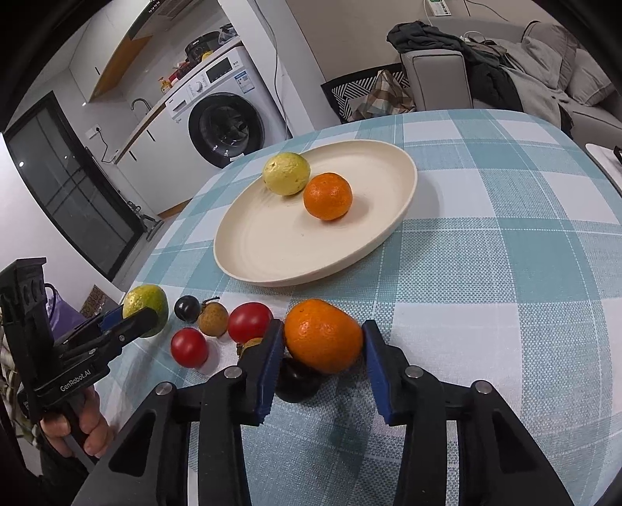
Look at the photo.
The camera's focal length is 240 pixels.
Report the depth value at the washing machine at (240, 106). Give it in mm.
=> 888 millimeters.
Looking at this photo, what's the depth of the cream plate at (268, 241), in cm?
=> 21.8 centimeters.
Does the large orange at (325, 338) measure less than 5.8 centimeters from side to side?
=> Yes.
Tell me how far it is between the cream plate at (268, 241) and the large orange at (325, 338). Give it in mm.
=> 140 millimeters.
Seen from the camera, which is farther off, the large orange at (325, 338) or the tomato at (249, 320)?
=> The tomato.
